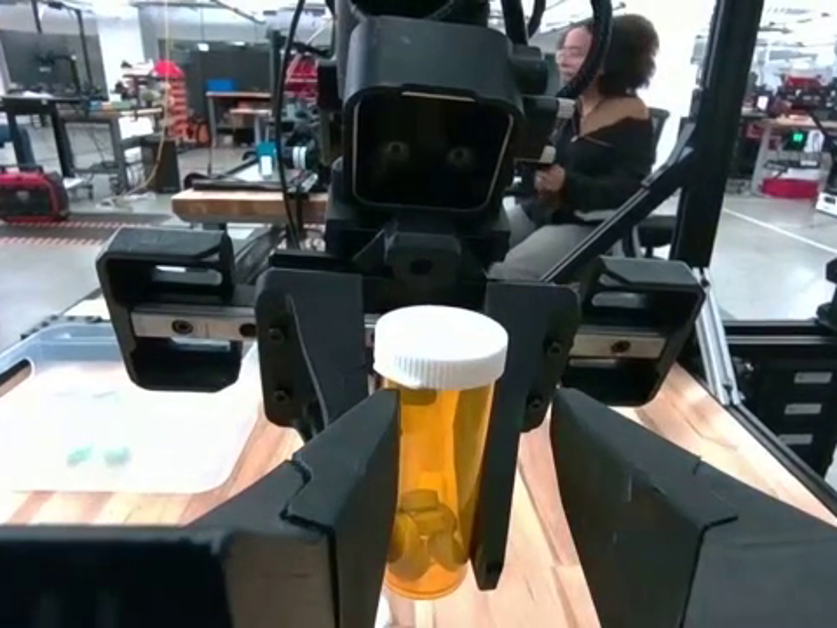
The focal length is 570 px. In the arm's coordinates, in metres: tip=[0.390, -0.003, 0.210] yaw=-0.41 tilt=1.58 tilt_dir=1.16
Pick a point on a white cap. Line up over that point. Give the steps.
White cap: pixel (440, 348)
Spot straight below the gripper: (486, 416)
Gap right in the image ≈ -0.009 m
Gap up in the image ≈ 0.005 m
Image right, in the arm's axes = (cos(yaw), sin(yaw)) = (cos(-0.41), sin(-0.41)) = (0.917, -0.399)
Image up, in the arm's axes = (-sin(yaw), cos(yaw)) = (0.399, 0.917)
Move = gap right * image right + gap up * image up = -0.009 * (0.917, -0.399) + 0.005 * (0.399, 0.917) = (-0.006, 0.008) m
New position = tip + move = (0.390, -0.003) + (-0.006, 0.008) = (0.384, 0.005) m
Distance to move = sqrt((-0.006)^2 + 0.008^2) = 0.010 m
Lined up before moving (within 0.02 m)? 0.010 < 0.02, so yes
